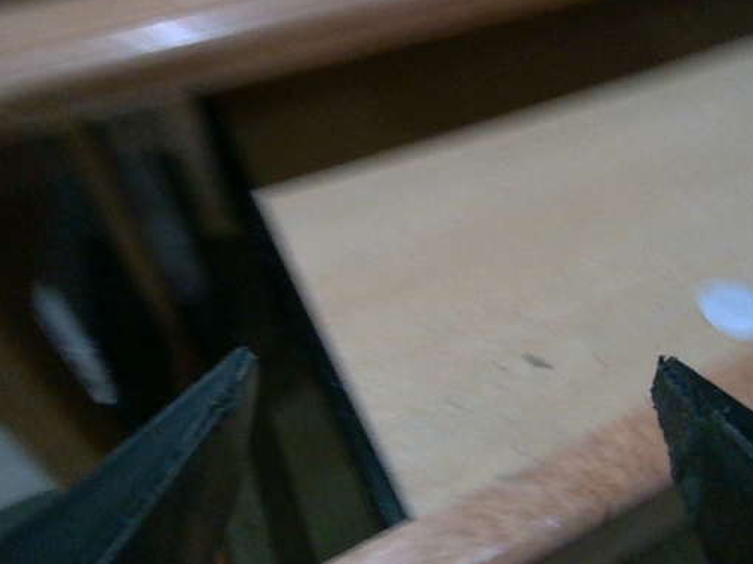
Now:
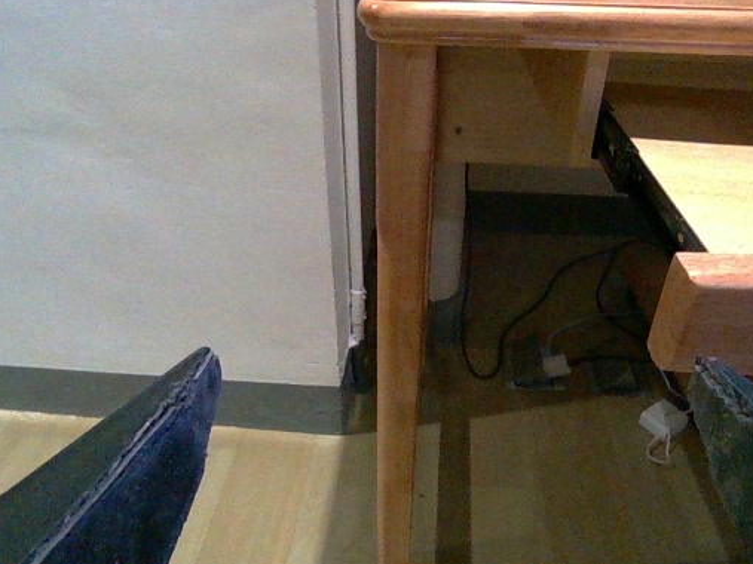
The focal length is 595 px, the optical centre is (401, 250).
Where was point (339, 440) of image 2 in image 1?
hidden
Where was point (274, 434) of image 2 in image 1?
hidden
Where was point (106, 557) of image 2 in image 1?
on the gripper
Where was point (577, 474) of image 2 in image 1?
hidden
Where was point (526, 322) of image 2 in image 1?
hidden
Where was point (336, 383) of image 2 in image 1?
hidden
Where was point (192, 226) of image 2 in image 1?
out of view
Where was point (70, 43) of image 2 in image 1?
out of view
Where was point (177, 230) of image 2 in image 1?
out of view
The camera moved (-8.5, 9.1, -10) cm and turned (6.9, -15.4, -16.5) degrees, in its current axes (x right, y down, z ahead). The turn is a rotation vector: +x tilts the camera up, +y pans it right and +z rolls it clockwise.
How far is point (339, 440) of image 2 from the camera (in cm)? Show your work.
Match in image 1: hidden, so can't triangulate
Depth by eye ≈ 99.5 cm
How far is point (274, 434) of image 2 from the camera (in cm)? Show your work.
Match in image 1: hidden, so can't triangulate
Depth by eye ≈ 100.0 cm
